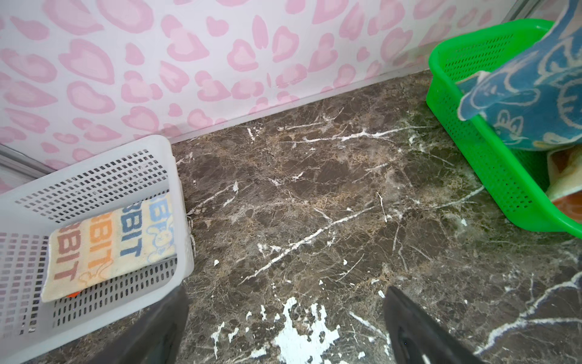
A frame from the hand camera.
Right or left — which way should the gripper go to back away from the white basket seen at (x=130, y=173)?
right
In image coordinates, is the white basket seen at (x=130, y=173) located right or left of the green basket seen at (x=512, y=172)?
left
moving the gripper 3.8 in forward: do the fingertips end up past the green basket seen at (x=512, y=172)? Reply YES or NO.
NO
